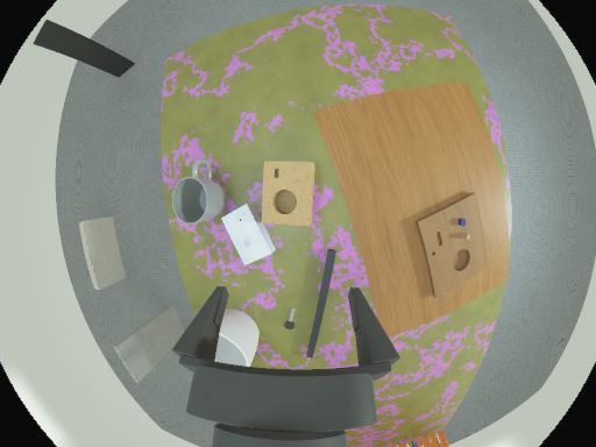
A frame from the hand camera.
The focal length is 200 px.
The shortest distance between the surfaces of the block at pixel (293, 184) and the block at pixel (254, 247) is 14 millimetres.
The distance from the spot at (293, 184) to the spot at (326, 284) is 175 millimetres.
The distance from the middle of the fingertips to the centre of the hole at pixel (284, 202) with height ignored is 65 millimetres.
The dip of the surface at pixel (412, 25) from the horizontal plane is 0 deg.
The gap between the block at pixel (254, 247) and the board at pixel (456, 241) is 248 millimetres.
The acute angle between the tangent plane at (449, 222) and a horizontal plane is 0 deg.
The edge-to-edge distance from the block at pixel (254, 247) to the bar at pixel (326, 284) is 89 millimetres.
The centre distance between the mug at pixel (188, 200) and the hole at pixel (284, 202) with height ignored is 147 millimetres.
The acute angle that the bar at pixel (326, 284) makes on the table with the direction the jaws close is 82 deg.
